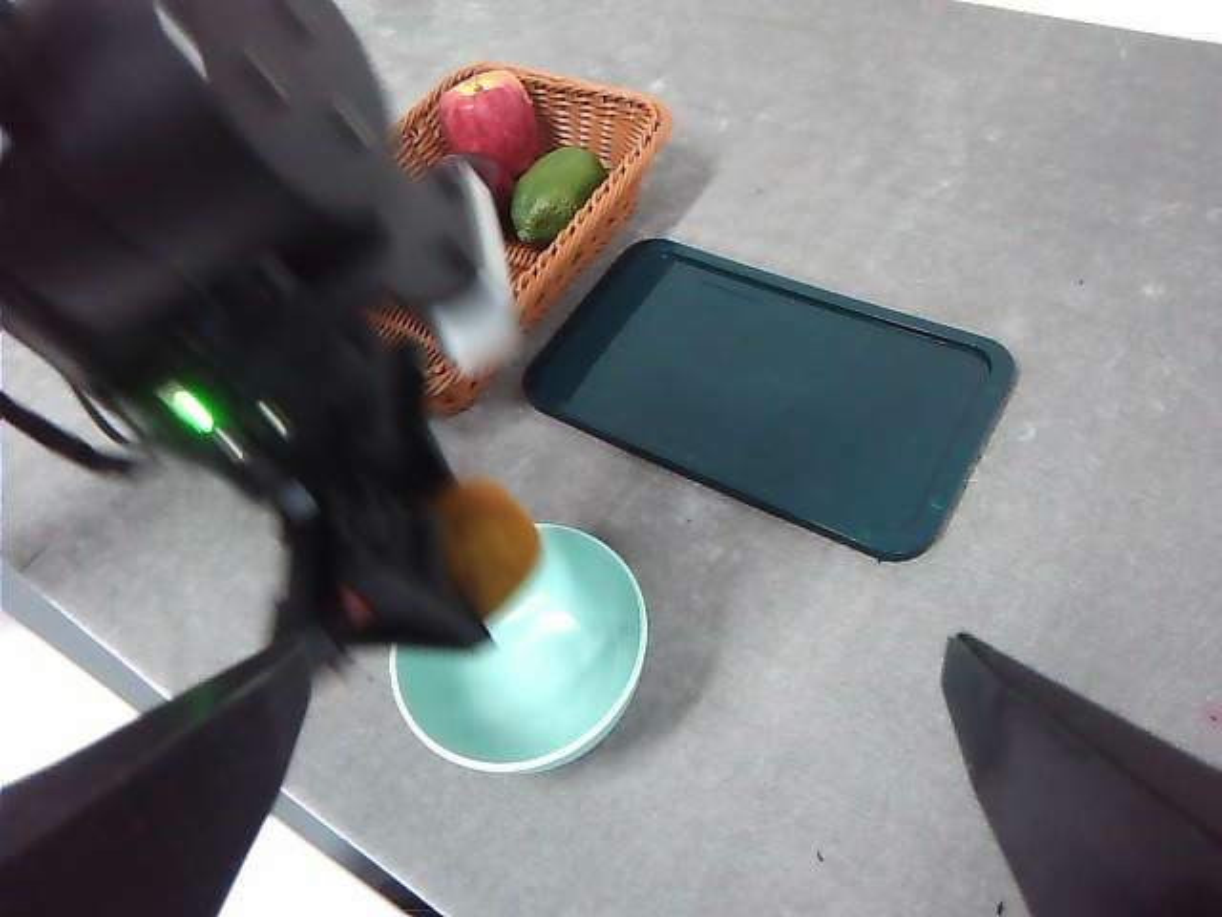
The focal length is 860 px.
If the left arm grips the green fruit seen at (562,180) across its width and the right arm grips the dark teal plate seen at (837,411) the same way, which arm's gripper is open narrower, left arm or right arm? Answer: left arm
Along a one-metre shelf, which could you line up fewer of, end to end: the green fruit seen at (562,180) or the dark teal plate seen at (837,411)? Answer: the dark teal plate
